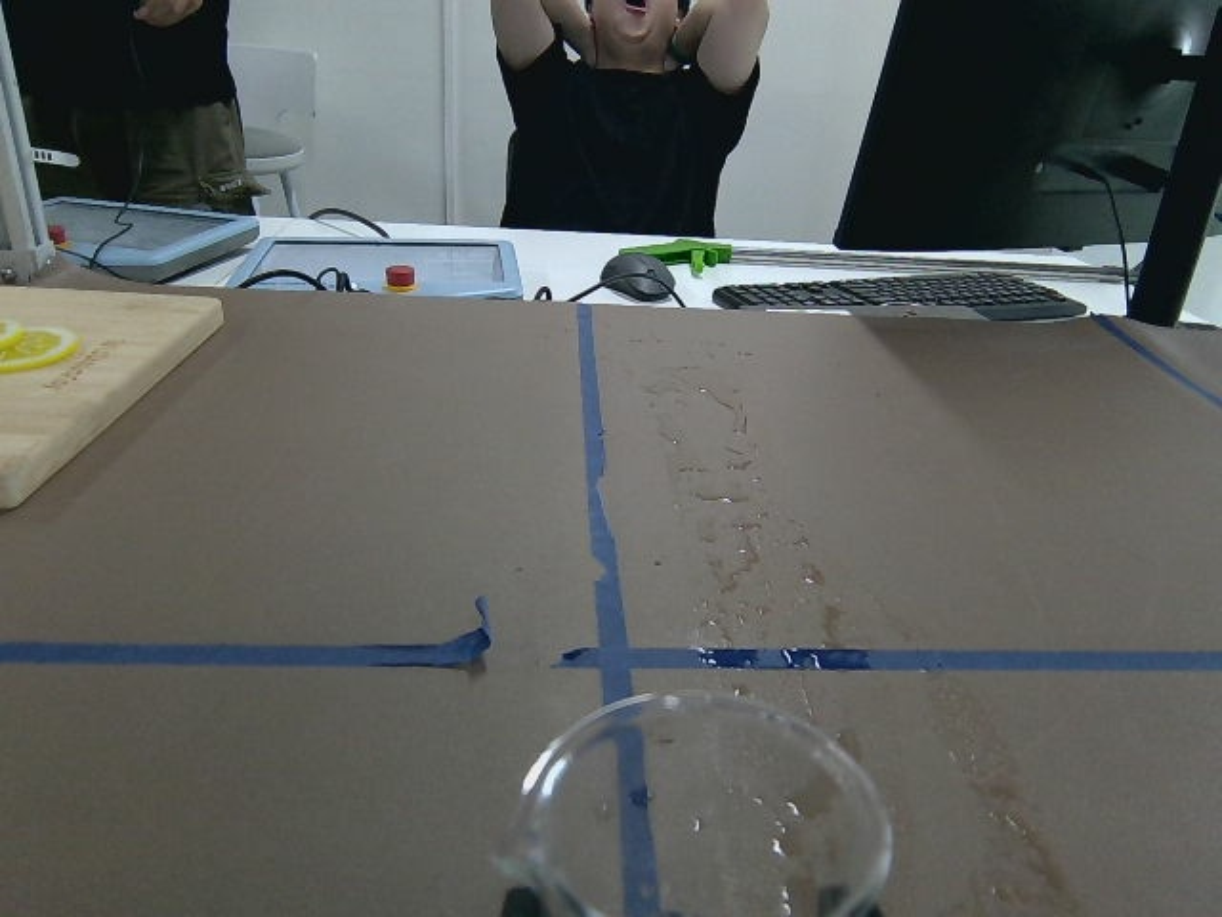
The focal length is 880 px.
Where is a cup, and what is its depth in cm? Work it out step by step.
Pixel: (690, 803)
Edge pixels: (520, 804), (881, 804)
Size in the image = 881 - 520 = 361 px
True size ≈ 10.1 cm
Depth = focal length × true size / size in the image = 880 × 10.1 / 361 = 24.6 cm
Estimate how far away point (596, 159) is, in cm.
160.6
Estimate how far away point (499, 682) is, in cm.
28.5
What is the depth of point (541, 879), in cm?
22.2
